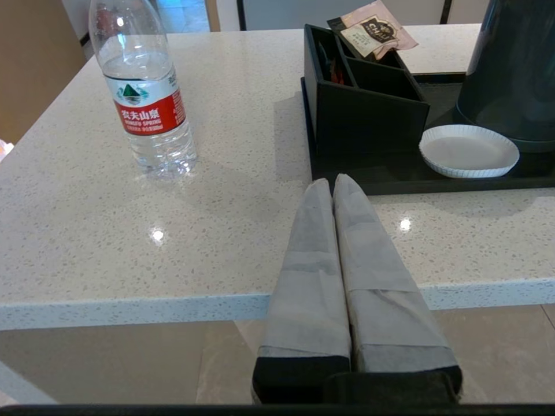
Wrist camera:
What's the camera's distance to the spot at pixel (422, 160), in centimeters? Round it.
39
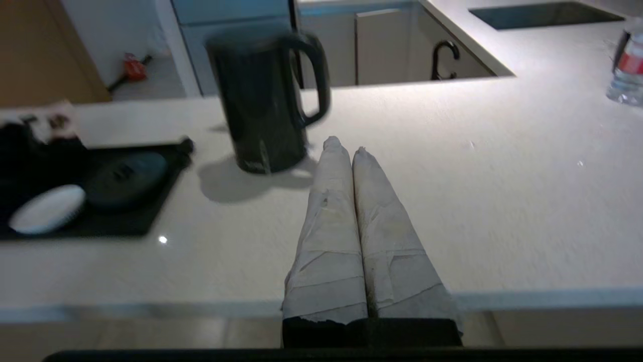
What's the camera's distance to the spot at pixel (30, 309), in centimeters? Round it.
40
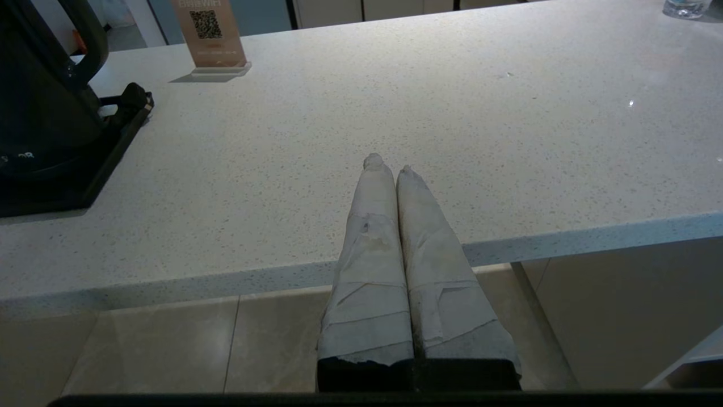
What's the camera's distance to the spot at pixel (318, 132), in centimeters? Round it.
47
